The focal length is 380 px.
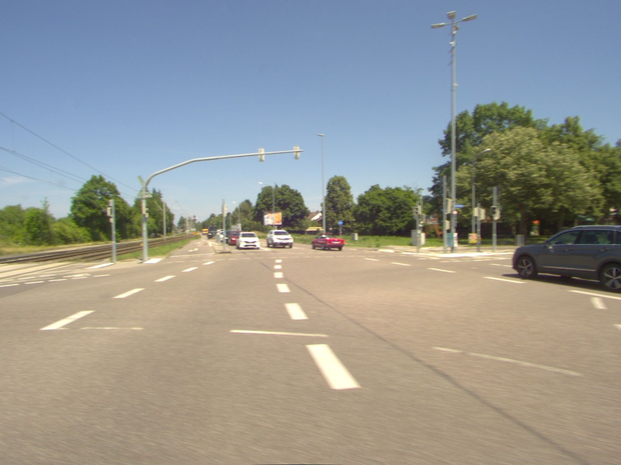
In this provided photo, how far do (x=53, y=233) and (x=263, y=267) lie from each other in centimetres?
4345

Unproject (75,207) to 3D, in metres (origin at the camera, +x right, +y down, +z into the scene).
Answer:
(-37.22, -3.86, 59.08)

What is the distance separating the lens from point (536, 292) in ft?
31.5

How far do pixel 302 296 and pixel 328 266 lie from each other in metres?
7.55

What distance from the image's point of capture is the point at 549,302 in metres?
8.27

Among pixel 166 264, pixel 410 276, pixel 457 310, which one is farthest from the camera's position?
pixel 166 264

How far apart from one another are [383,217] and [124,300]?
7152 cm

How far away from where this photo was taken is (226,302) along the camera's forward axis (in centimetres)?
826

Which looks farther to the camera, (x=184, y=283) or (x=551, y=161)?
(x=551, y=161)

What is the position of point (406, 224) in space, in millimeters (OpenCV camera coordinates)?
(18788, -1500, 76082)

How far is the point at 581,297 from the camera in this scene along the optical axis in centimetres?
901

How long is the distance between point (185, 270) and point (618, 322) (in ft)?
43.0

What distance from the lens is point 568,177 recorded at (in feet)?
119

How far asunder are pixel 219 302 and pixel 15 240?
4353 centimetres

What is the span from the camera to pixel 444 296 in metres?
8.82

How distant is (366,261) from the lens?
1911 cm

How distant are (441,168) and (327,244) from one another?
44.5m

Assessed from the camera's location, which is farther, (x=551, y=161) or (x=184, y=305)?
(x=551, y=161)

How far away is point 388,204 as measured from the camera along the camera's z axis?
77191mm

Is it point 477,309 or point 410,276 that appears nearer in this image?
point 477,309

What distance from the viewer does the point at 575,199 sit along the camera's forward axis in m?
35.7

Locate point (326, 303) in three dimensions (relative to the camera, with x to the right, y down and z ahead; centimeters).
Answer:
(33, 142, 782)

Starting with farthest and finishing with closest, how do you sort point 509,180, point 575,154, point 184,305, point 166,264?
point 575,154 > point 509,180 > point 166,264 > point 184,305
